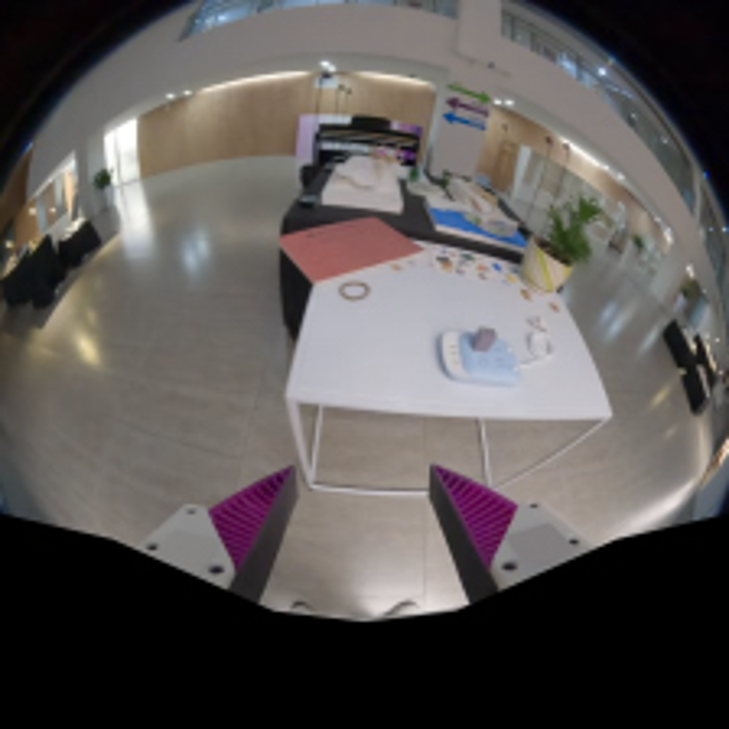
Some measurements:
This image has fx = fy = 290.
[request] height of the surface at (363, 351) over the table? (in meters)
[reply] 0.00
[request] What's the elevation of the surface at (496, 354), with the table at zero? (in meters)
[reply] 0.03
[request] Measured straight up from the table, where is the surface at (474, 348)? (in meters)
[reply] 0.04
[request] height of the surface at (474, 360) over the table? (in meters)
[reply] 0.03
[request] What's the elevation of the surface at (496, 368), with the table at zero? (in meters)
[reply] 0.03
